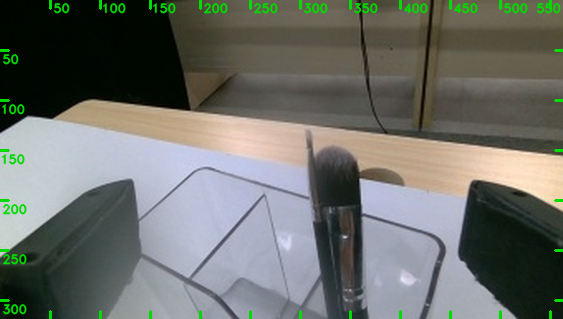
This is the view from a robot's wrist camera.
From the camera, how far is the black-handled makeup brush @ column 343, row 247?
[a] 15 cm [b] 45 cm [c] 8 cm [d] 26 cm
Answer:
[a]
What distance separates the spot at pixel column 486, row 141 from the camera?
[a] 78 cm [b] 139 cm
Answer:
[b]
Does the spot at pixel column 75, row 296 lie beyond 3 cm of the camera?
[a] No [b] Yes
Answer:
[b]
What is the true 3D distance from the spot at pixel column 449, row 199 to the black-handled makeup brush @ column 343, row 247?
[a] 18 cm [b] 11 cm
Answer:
[a]
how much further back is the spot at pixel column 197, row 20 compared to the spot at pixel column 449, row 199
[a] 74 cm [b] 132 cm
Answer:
[b]
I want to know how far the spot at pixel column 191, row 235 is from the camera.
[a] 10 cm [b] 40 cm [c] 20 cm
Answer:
[c]
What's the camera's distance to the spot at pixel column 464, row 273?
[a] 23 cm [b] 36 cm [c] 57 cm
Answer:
[a]
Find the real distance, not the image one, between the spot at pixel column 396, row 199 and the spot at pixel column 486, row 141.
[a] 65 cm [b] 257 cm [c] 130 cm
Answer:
[c]
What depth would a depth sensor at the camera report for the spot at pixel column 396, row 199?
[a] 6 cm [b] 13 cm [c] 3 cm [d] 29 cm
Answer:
[d]
